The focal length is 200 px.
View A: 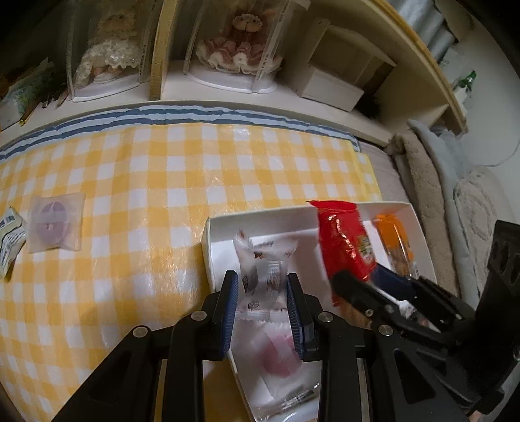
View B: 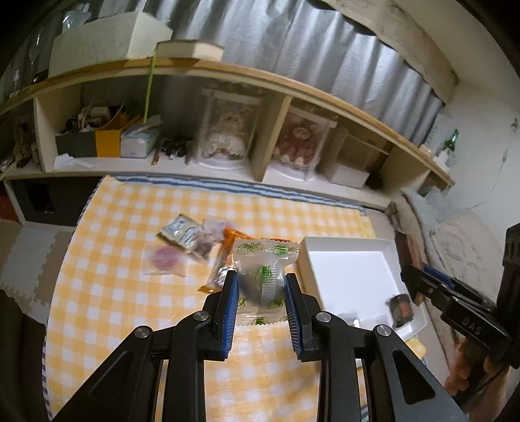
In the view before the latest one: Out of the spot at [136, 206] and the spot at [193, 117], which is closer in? The spot at [136, 206].
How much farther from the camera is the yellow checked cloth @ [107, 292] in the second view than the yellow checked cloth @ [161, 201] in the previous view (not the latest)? 0.108 m.
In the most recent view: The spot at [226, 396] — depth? ~0.219 m.
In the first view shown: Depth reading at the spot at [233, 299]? ~0.103 m.
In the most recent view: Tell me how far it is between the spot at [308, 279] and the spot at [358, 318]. ~0.147 m.
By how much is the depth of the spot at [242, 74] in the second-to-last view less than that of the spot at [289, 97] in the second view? 0.160 m.
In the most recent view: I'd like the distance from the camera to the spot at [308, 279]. ~0.375 m.
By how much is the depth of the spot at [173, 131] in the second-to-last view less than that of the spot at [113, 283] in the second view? 0.100 m.
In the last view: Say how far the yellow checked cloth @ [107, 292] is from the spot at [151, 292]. ~0.075 m.
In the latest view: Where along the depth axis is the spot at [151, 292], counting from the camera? ~0.283 m.
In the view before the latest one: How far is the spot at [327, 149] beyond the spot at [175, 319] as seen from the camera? ~0.105 m.
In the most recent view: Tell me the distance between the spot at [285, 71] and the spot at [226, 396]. ~0.840 m.
